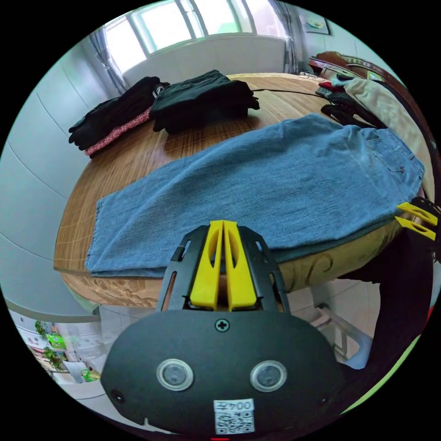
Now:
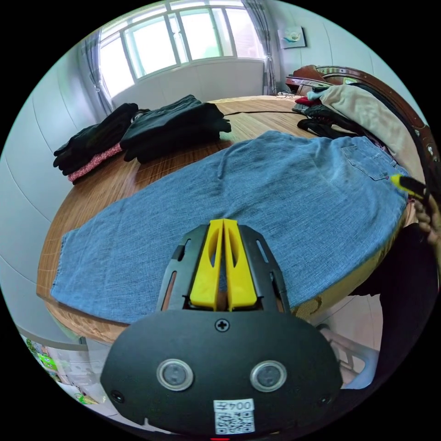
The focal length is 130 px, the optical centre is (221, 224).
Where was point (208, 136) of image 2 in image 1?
[237, 112]
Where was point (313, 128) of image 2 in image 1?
[335, 115]
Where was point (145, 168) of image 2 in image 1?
[175, 138]
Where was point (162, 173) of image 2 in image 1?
[194, 144]
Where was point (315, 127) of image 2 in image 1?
[338, 115]
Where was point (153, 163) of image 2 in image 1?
[182, 134]
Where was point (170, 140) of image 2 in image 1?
[201, 113]
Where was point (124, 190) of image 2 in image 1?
[154, 158]
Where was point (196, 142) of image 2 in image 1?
[225, 116]
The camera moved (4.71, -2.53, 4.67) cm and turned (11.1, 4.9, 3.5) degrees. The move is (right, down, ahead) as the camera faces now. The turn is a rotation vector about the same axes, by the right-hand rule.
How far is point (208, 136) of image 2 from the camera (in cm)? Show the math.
Match in image 1: (237, 112)
Lens distortion: too large to triangulate
Depth by eye ≈ 39.8 cm
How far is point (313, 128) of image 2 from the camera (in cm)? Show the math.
Match in image 1: (335, 115)
Lens distortion: too large to triangulate
Depth by eye ≈ 40.0 cm
